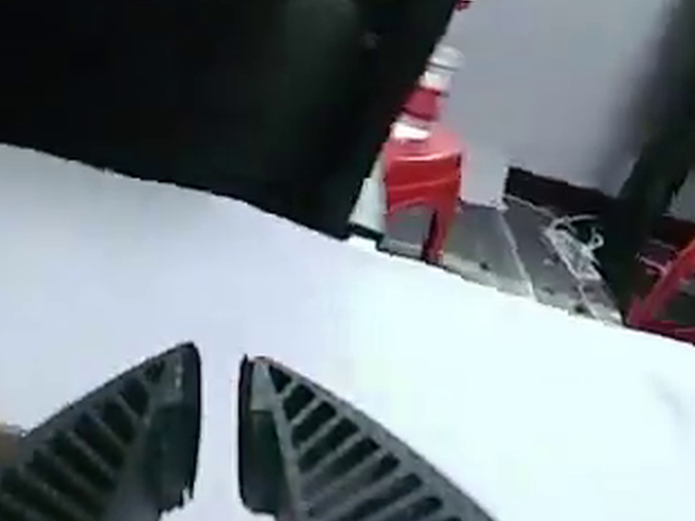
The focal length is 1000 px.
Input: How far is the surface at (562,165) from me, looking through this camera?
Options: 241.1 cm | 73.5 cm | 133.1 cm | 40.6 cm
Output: 241.1 cm
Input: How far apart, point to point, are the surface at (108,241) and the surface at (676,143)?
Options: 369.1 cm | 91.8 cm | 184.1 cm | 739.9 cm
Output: 184.1 cm
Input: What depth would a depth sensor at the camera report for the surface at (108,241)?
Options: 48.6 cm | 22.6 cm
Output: 48.6 cm
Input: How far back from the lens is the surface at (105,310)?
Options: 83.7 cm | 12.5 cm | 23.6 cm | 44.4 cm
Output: 44.4 cm
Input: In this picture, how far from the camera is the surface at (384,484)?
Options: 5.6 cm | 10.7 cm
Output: 10.7 cm
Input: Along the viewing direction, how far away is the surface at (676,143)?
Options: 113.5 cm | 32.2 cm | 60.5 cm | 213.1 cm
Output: 213.1 cm
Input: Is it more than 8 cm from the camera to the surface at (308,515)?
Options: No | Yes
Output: Yes
